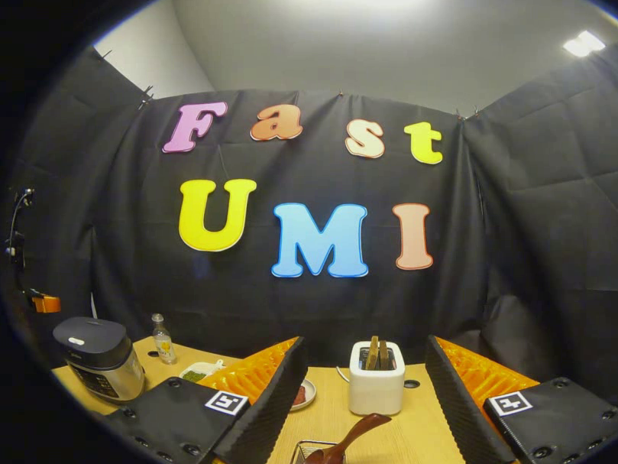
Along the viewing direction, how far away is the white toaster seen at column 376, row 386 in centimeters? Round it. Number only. 41
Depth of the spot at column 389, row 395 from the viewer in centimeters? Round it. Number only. 40
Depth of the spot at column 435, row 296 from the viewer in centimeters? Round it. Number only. 90
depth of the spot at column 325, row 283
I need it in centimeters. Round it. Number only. 92
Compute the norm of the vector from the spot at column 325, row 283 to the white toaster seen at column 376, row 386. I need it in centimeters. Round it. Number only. 54
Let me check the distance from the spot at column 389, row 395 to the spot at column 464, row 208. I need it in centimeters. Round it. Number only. 93
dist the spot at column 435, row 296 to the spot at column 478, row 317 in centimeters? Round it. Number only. 23
